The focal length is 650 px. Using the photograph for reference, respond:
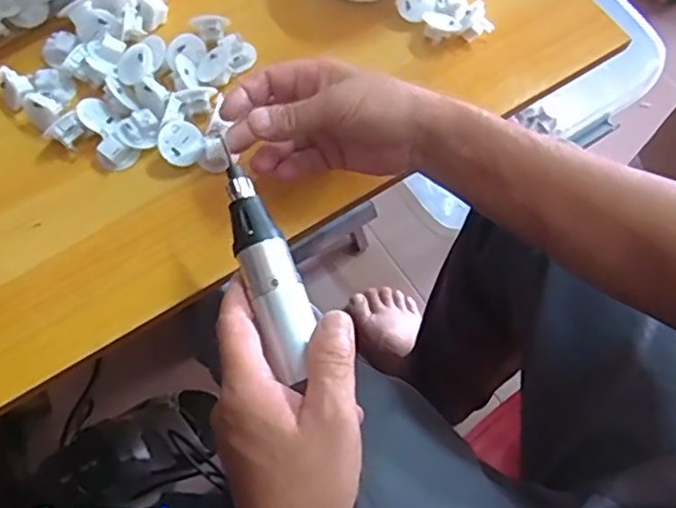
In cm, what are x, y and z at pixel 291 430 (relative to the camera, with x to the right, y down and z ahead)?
(-2.2, 8.4, 31.6)

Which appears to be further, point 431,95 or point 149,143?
point 149,143

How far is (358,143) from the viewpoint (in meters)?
0.437

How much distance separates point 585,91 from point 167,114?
2.349 ft

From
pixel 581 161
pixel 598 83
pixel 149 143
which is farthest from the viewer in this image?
pixel 598 83

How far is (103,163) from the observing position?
0.493m

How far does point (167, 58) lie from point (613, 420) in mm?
445

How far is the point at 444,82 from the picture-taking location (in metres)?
0.533

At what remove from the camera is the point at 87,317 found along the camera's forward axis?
1.499 feet

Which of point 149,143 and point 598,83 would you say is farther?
point 598,83

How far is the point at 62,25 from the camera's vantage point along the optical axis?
1.704 feet

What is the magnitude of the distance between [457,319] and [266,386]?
0.350 m

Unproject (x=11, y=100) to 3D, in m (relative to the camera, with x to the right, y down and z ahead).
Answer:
(-0.251, -0.119, 0.504)

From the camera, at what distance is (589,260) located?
0.412 metres

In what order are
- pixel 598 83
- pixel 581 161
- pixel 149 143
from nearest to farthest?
pixel 581 161 < pixel 149 143 < pixel 598 83

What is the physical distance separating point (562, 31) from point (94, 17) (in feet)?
1.255

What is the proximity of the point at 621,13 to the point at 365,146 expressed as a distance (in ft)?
1.941

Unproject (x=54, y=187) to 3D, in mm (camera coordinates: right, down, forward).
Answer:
(-210, -50, 488)

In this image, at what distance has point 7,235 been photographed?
1.562 ft

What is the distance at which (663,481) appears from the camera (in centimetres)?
45.7

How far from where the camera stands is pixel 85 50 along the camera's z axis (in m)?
0.505

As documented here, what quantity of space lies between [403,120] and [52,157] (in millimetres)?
270
